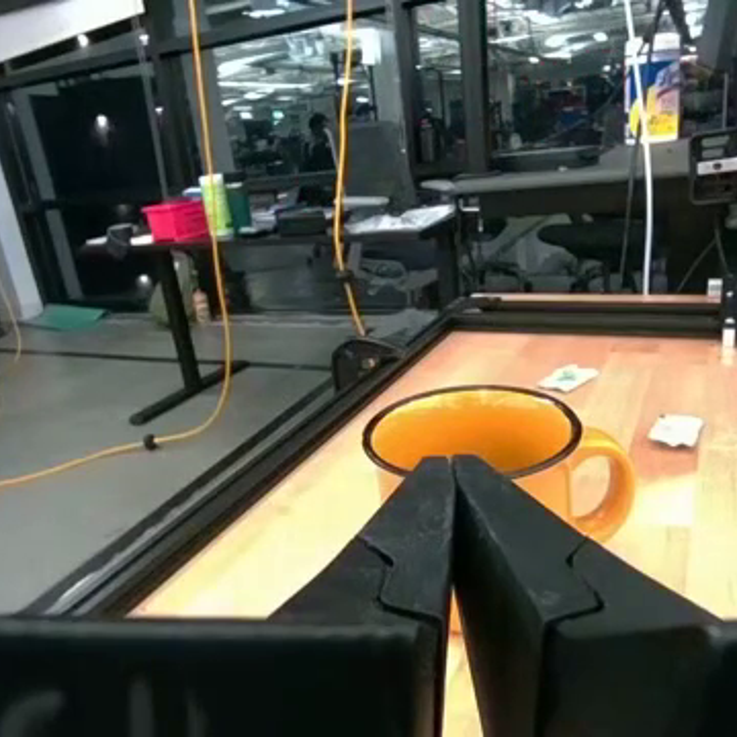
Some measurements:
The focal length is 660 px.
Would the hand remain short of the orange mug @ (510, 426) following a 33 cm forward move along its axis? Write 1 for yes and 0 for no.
0
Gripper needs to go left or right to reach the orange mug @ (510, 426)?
right
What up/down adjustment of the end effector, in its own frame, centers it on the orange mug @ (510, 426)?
down: 10.4 cm
